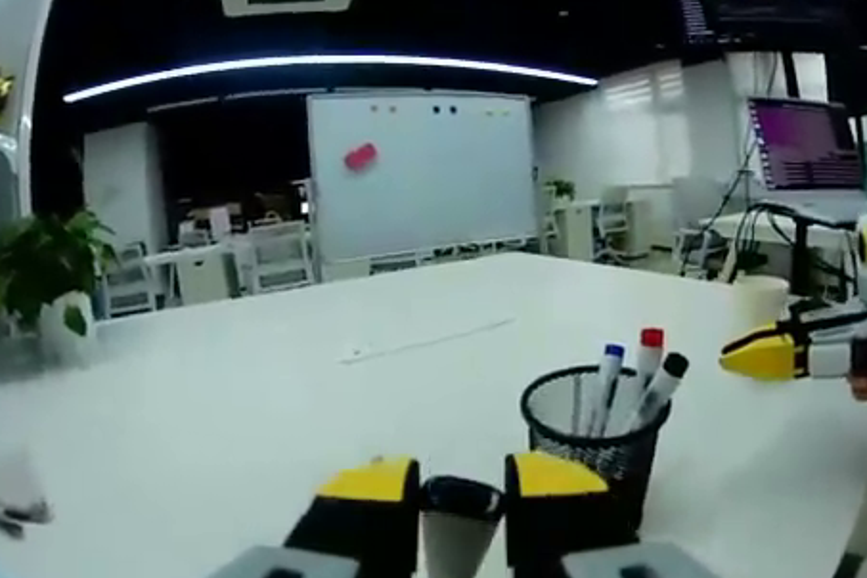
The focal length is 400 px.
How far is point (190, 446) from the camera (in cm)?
31.8
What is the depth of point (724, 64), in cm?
354.0
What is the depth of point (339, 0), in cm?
239.2
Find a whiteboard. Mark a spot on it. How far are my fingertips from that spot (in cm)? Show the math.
Where the fingertips would meet: at (452, 416), depth ≈ 12.4 cm
Whiteboard: at (448, 178), depth ≈ 148.3 cm
Ahead = object depth − fingertip depth = 148.3 − 12.4 = 135.9 cm
Right of the fingertips ≈ -4.2 cm
Down from the fingertips ≈ -35.8 cm
Straight-line distance = √(ahead² + right² + down²) = √(135.9² + (-4.2)² + (-35.8)²) = 140.6 cm
